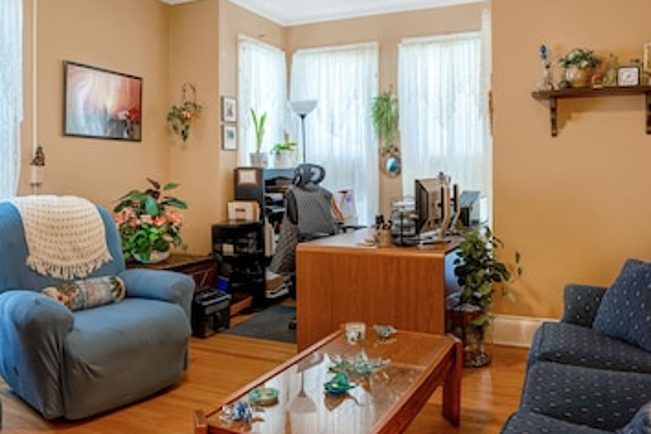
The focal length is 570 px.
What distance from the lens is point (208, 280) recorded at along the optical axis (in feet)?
14.7

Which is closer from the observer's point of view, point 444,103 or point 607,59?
point 607,59

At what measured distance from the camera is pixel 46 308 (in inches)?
106

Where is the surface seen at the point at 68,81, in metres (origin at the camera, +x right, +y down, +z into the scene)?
(-1.84, -0.97, 3.87)

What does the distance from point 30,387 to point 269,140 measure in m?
3.31

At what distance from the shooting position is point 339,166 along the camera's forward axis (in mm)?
5639

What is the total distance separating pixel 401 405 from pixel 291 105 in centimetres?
395

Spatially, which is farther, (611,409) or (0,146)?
(0,146)

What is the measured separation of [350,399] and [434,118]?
3.60 metres

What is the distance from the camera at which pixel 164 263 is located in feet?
13.8

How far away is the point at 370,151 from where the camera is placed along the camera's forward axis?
18.1 ft

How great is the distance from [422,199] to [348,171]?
214 centimetres

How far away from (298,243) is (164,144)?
69.3 inches

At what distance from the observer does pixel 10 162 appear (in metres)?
3.49

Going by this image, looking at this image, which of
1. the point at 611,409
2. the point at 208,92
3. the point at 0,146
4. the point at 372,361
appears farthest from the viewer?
the point at 208,92

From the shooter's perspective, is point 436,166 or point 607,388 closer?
point 607,388

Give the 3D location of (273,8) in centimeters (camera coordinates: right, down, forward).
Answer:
(-52, -204, 528)

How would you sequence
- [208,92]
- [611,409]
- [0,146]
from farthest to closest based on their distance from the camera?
[208,92]
[0,146]
[611,409]

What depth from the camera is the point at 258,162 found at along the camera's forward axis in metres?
5.17

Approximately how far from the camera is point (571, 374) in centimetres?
229

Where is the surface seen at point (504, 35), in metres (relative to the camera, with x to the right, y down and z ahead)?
(1.23, -1.26, 3.83)

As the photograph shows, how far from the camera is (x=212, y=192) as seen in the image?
4.83 meters

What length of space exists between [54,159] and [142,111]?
0.95m
